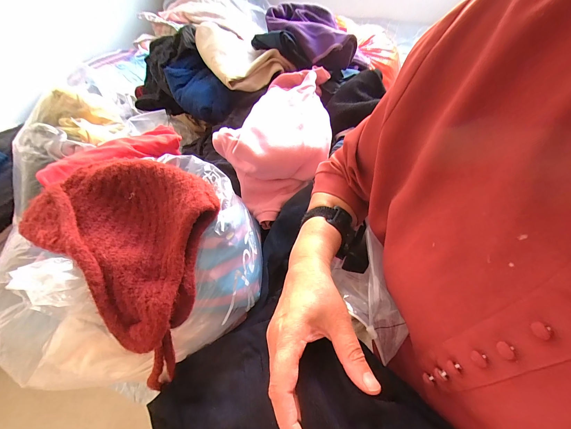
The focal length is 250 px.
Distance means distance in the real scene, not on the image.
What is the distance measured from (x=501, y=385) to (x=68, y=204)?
0.496m

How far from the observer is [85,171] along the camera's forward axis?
1.217 ft

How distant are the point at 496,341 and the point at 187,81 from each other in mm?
752

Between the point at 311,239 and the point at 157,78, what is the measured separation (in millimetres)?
715

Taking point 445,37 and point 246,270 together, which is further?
point 246,270

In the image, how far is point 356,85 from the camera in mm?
653

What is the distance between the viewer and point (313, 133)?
1.711 ft

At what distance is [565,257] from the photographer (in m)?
0.156

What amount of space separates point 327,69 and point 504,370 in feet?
2.164

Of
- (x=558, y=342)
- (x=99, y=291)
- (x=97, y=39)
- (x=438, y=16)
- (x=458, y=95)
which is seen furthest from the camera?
(x=438, y=16)

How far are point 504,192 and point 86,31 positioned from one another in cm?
148.3

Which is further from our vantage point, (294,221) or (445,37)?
(294,221)

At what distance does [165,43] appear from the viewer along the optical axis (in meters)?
0.659

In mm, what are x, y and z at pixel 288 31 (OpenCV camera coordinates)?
(8, -411, 559)

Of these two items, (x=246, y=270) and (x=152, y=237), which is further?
(x=246, y=270)

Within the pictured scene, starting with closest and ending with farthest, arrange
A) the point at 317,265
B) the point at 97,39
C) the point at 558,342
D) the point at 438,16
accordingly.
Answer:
the point at 558,342
the point at 317,265
the point at 97,39
the point at 438,16

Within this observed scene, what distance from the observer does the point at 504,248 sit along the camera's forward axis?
183mm

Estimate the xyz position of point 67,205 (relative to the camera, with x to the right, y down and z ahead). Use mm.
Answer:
(-299, -12, 341)

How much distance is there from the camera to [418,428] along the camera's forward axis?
0.654 feet

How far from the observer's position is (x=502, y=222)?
182 mm

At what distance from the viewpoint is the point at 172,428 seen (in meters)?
0.361

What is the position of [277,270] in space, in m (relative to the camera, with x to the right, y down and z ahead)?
(-0.016, 0.122, 0.538)

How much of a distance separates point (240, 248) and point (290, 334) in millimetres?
236
